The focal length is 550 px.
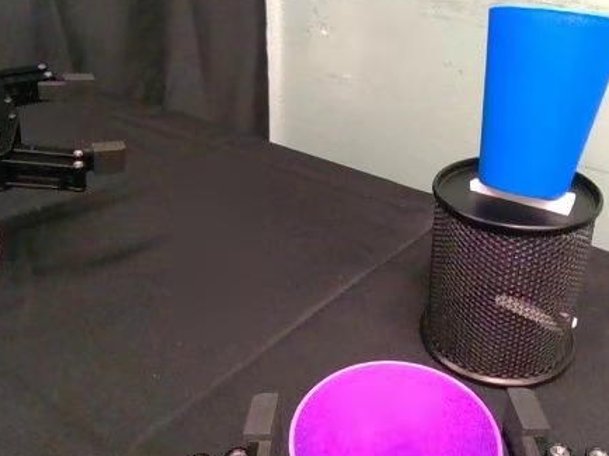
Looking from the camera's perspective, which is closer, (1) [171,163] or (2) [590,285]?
(2) [590,285]

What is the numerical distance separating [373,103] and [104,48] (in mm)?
403

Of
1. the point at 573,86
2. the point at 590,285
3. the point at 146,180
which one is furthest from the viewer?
the point at 146,180

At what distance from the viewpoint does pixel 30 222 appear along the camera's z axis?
0.461 meters

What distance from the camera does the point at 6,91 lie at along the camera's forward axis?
0.363 metres

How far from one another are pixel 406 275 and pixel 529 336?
0.408 ft

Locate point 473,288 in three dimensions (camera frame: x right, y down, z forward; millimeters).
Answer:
(83, 30, 266)

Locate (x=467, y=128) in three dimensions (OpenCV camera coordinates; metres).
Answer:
(0.234, -0.143, 0.773)

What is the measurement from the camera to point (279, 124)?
1.027 m

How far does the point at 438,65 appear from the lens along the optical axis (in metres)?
0.768

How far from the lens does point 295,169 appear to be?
0.562 m

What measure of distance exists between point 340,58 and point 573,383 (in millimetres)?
700

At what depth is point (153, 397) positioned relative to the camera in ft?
0.939

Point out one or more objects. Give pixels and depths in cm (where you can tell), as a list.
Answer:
- mesh holder (510, 281)
- purple cup (395, 446): 17.1 cm
- blue cup (545, 101): 23.2 cm

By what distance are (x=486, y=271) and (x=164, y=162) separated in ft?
1.328

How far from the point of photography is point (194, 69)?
90.7cm

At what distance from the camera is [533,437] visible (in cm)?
14.3

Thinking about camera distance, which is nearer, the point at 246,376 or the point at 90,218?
the point at 246,376
